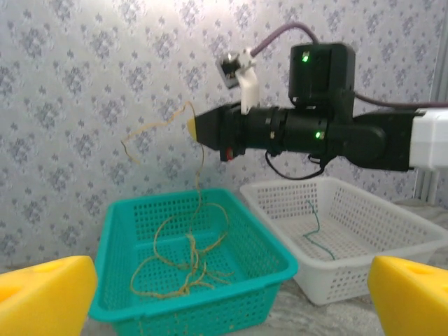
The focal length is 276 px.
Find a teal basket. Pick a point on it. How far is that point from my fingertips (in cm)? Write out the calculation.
Where the fingertips would meet: pixel (231, 271), depth ~ 9.3 cm
Teal basket: pixel (196, 311), depth ~ 31.9 cm
Forward = object depth - fingertip depth = 31.9 - 9.3 = 22.6 cm
Right of the fingertips ~ -3.8 cm
Down from the fingertips ~ 13.3 cm
Total distance = sqrt(forward**2 + right**2 + down**2) = sqrt(22.6**2 + (-3.8)**2 + 13.3**2) = 26.5 cm
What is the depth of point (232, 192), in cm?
68.3
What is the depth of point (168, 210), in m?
0.619
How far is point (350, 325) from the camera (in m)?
0.391
